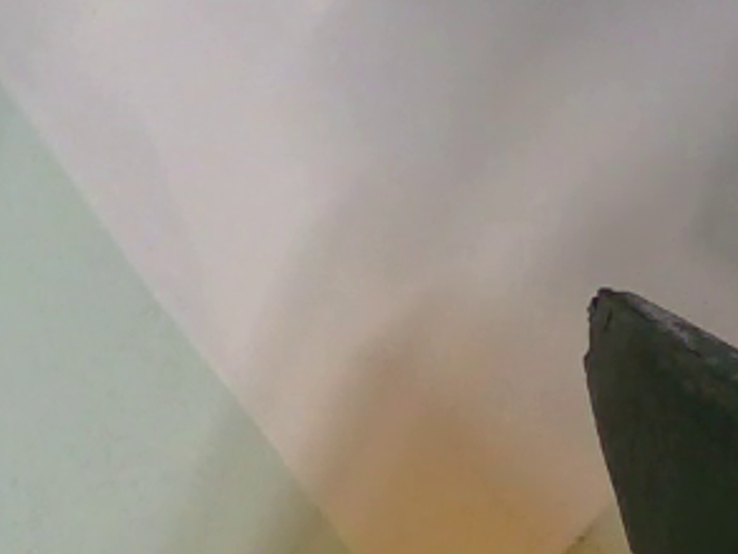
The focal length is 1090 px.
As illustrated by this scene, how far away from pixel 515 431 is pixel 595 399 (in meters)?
0.04

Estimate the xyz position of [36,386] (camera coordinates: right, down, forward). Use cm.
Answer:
(-9.1, 3.0, 29.2)

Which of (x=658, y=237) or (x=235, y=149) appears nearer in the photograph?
(x=658, y=237)

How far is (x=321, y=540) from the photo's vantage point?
0.735 ft

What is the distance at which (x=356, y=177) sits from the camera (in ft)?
0.68

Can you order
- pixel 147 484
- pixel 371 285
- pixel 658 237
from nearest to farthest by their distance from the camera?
pixel 658 237, pixel 371 285, pixel 147 484

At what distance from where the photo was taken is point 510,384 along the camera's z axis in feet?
0.62

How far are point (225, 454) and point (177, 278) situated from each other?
4.1 cm

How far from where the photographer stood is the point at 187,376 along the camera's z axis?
248mm

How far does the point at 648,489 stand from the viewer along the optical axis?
0.430 ft

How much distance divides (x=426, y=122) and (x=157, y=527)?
125mm

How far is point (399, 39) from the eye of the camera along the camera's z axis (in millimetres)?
197

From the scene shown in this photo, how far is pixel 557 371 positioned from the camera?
0.18 m

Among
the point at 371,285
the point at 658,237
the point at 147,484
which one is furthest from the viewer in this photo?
the point at 147,484

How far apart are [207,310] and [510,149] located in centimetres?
8.6

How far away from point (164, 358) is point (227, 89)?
0.07m

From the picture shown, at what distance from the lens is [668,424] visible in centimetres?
12.4

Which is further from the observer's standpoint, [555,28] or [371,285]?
[371,285]

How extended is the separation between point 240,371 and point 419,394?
0.05 m

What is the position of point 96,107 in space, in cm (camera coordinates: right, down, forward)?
(-6.7, -4.2, 26.0)

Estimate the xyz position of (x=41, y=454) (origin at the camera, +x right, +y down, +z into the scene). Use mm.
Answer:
(-90, 48, 293)

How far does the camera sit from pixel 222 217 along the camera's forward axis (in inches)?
9.19
